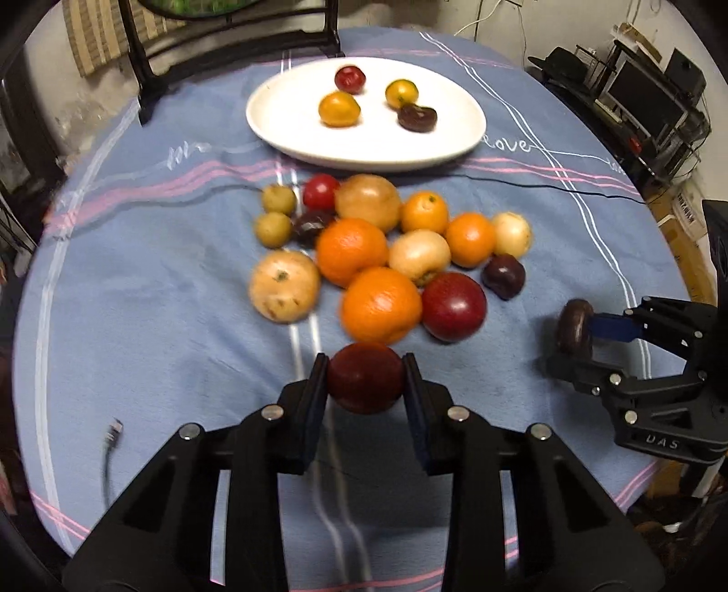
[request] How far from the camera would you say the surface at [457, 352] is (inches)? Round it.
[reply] 7
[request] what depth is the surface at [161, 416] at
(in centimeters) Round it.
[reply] 14
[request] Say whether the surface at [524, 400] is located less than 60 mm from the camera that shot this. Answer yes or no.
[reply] No.
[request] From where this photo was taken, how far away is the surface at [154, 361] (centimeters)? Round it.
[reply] 15
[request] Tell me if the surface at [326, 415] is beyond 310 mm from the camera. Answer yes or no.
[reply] No.
